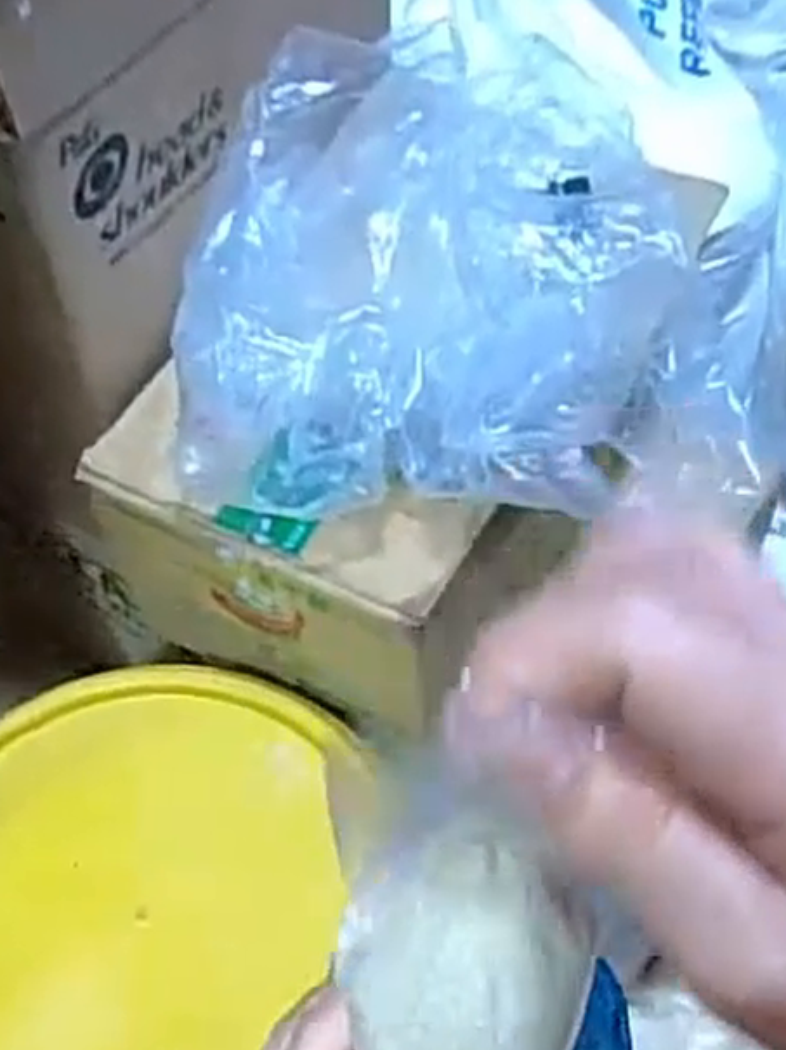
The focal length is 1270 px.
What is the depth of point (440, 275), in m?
0.577
